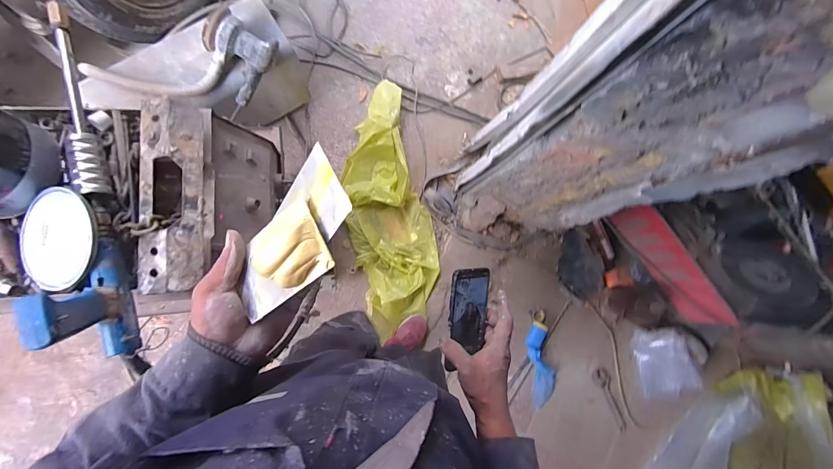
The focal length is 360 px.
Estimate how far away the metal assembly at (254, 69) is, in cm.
109.2
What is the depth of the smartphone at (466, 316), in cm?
56.4
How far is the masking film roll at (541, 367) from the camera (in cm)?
152.8
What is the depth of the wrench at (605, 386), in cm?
157.7
